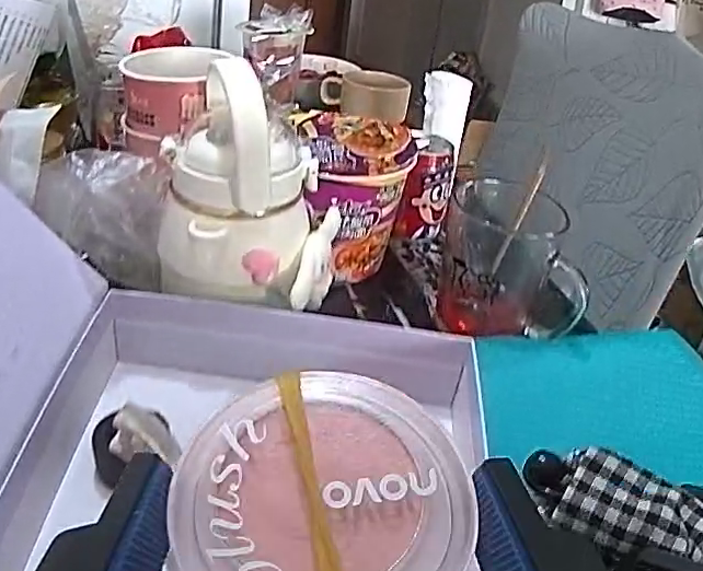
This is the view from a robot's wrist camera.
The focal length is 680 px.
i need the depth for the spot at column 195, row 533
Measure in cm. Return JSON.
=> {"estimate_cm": 11}
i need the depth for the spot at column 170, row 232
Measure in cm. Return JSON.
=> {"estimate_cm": 39}
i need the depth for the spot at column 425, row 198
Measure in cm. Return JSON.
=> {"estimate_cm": 60}
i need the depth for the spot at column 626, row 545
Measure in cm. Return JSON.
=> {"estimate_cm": 13}
